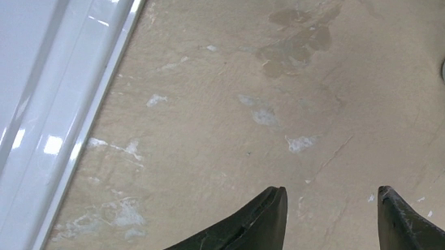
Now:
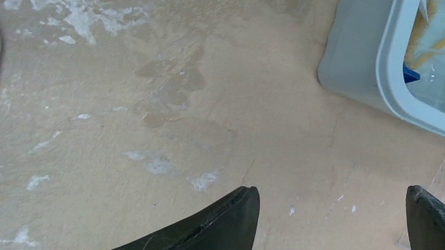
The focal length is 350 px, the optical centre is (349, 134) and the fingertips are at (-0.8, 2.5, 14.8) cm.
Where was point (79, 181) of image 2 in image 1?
[190, 110]
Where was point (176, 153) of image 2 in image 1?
[283, 108]
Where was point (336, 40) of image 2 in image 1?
out of view
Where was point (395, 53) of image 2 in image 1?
out of view
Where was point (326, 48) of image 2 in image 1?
out of view
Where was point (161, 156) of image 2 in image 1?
[268, 107]
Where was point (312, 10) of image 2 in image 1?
out of view
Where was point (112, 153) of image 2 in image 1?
[226, 92]
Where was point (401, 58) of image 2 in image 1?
out of view
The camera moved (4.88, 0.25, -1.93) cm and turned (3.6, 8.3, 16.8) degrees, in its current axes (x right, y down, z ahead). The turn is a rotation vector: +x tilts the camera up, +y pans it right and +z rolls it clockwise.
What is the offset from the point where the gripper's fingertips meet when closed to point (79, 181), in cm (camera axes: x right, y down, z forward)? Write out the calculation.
Same point in image 1: (190, 110)
Lens distortion: too large to triangulate
Estimated depth ≈ 24.6 cm
Right of the camera ≈ -19.3 cm
Down from the camera ≈ 3.3 cm
Offset = (right, down, depth) - fingertips = (-19.3, 3.3, 24.6) - (-0.8, 2.5, 14.8) = (-18.5, 0.8, 9.8) cm
If I closed now, would that point be between the fingertips? no
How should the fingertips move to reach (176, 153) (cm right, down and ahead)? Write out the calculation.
Same point in image 1: (283, 108)
Lens distortion: small
Corrected for the turn = (283, 108) rotated by (-3.6, -8.3, -16.8) degrees = (228, 158)
Parallax in x = 228 - 176 = 52 px
Pixels from centre = 228 - 349 = -121 px
Depth = (focal length × move right - pixels from centre × move ahead) / parallax = (350 × 4.88 - (-121) × (-1.93)) / 52 = (1708 - 233.53) / 52 = 1474.47 / 52 = 28.4 cm
Right of the camera = (x - centre x) × depth / focal length = (176 - 349) × 28.4 / 350 = -14.0 cm
Down from the camera = (y - centre y) × depth / focal length = (153 - 134) × 28.4 / 350 = 1.5 cm
Offset = (right, down, depth) - fingertips = (-14.0, 1.5, 28.4) - (-0.8, 2.5, 14.8) = (-13.2, -1.0, 13.6) cm
If I closed now, would that point be between the fingertips? no
